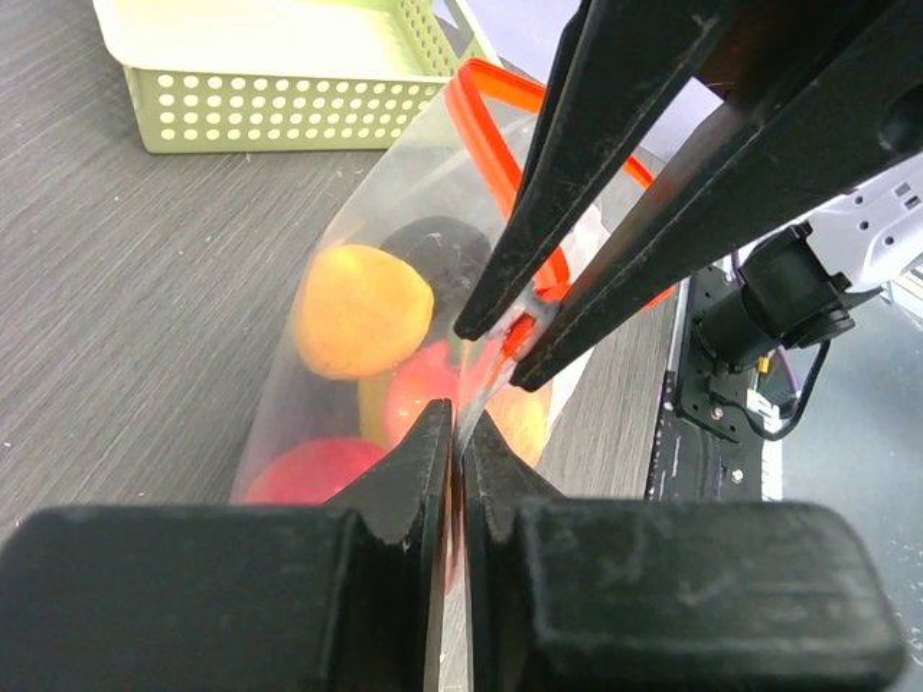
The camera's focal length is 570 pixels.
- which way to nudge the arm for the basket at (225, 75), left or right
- Left.
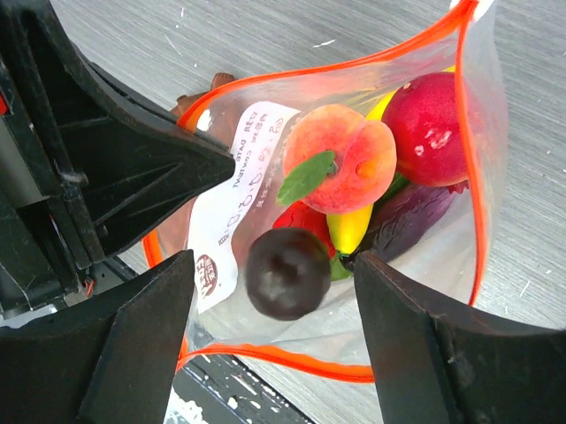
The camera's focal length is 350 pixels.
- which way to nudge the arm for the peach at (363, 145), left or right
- Right.
